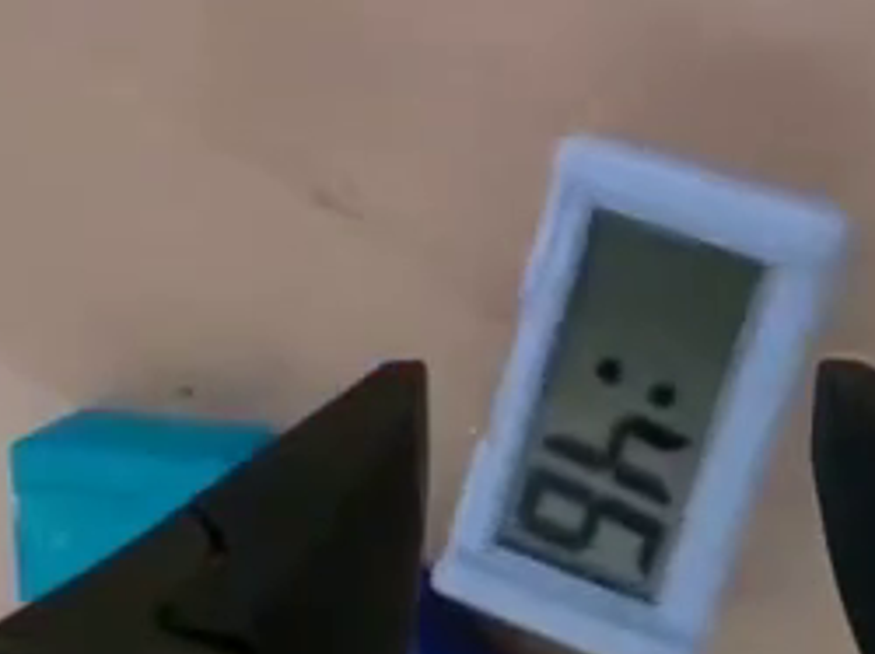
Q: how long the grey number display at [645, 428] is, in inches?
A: 2.5in
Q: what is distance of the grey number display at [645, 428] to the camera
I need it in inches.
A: 5.6in
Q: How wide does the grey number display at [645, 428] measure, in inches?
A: 1.3in
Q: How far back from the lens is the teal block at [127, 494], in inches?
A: 6.2in
